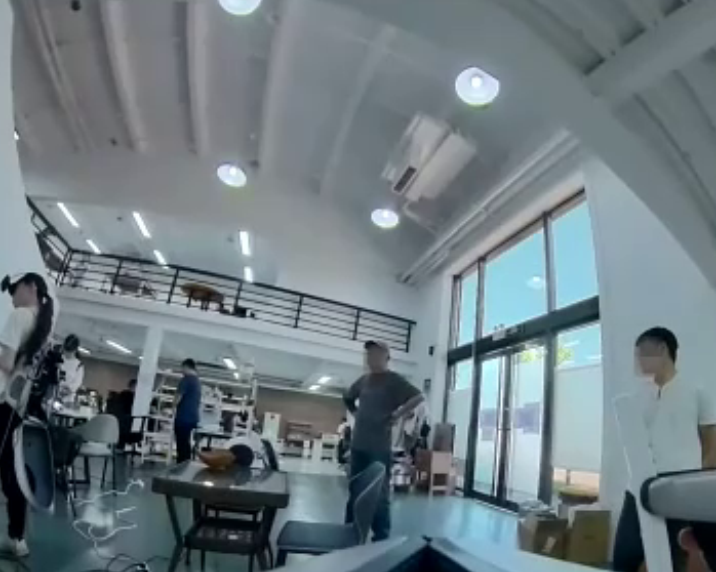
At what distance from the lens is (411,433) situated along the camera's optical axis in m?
4.914

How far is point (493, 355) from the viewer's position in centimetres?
441.8

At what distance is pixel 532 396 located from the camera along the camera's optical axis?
11.174ft

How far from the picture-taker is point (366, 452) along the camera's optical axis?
2122mm

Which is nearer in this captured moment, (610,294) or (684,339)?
(684,339)

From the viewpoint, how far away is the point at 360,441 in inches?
85.58

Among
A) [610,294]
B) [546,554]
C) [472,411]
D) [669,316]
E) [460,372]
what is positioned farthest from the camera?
[460,372]

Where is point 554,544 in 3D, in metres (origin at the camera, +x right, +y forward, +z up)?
(1.482, 1.496, -1.917)

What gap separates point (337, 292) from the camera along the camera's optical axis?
6.865 meters

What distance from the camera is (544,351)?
3467mm

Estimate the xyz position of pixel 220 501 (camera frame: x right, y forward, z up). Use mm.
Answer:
(-638, 1094, -865)

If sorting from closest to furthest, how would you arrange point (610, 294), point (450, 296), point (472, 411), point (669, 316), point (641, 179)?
point (641, 179), point (669, 316), point (610, 294), point (472, 411), point (450, 296)

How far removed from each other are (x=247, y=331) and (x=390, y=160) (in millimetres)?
3865

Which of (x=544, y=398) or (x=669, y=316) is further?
(x=544, y=398)

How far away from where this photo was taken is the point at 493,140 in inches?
184.86

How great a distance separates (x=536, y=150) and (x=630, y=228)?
1.870 metres

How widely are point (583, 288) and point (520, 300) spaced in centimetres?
111.0

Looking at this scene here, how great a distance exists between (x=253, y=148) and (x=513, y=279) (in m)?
5.486

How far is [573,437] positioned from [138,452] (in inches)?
242.18

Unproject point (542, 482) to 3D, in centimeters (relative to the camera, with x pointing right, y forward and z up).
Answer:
(214.3, 268.7, -222.3)

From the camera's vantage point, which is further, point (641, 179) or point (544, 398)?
point (544, 398)

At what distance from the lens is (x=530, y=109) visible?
13.243 ft

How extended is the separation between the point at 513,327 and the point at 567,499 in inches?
100.75
